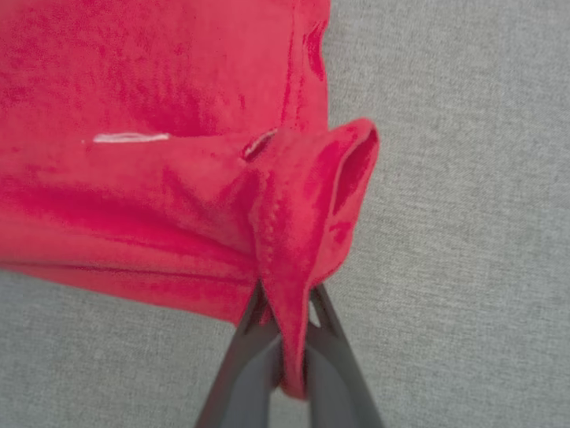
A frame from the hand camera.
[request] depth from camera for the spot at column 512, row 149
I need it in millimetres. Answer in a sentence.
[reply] The camera sees the spot at column 512, row 149 at a depth of 188 mm.
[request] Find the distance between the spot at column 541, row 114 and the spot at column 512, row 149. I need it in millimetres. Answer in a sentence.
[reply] Taking depth into account, the spot at column 541, row 114 and the spot at column 512, row 149 are 25 mm apart.
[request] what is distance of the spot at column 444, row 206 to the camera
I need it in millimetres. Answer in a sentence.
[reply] Relative to the camera, the spot at column 444, row 206 sits at a depth of 180 mm.
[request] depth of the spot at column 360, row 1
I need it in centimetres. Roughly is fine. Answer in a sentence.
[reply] The spot at column 360, row 1 appears at a camera distance of 21 cm.
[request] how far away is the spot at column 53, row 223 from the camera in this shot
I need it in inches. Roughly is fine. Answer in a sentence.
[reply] The z-distance from the camera to the spot at column 53, row 223 is 6 in.
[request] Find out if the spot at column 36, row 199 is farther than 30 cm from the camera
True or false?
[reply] False
